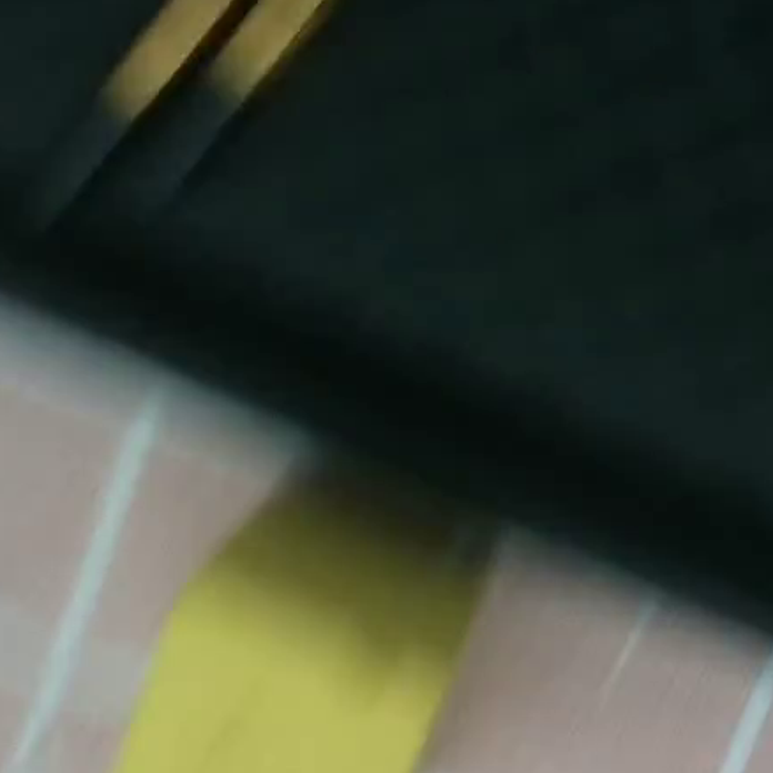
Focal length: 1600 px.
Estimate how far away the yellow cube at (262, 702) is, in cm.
20.1
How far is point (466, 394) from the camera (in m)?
0.219
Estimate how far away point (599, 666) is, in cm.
22.6
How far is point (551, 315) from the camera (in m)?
0.217
